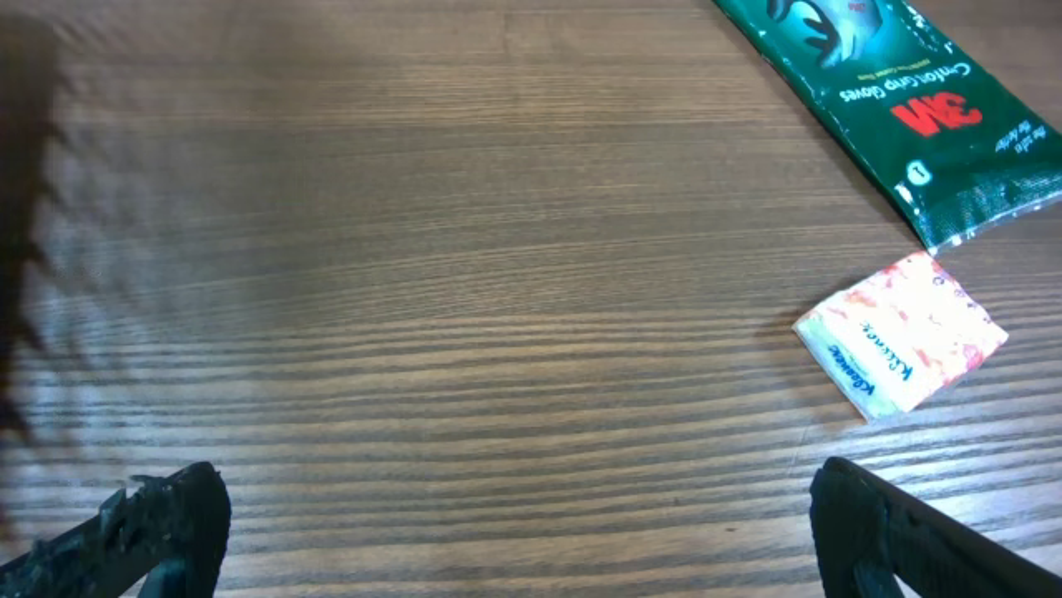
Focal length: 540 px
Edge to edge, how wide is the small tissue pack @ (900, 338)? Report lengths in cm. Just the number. 5.4
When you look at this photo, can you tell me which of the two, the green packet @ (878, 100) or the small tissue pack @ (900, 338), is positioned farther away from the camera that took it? green packet
